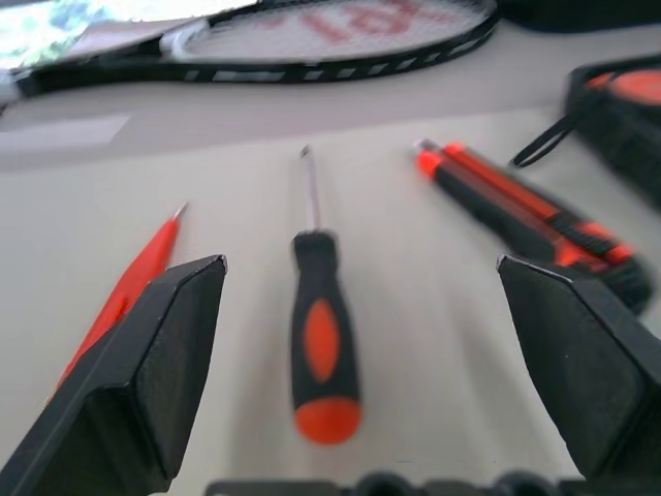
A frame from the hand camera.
The point at (336, 390) — depth? No need to be exact. -> 135 mm
What is the range offset of the knife at pixel (521, 213) behind the black-and-orange screwdriver at pixel (317, 331)? No need to be exact. -> 46 mm
Straight-line distance, the knife at pixel (521, 213) to the black-and-orange screwdriver at pixel (317, 331)? No need to be exact. -> 117 mm
need distance the point at (336, 390) to the point at (164, 346)
No need to be exact. -> 80 mm
Taking the point at (593, 421) as the reference, how far behind it is the point at (448, 390) in depth? No need to be exact. -> 81 mm
Please tell me the depth of the point at (335, 366) as seen from the camera. No need to be exact. -> 141 mm
Next: the point at (164, 346) or the point at (304, 243), which is closer to the camera? -> the point at (164, 346)
Can you tell how far the point at (488, 190) is from the camera? No need to be exact. -> 212 mm
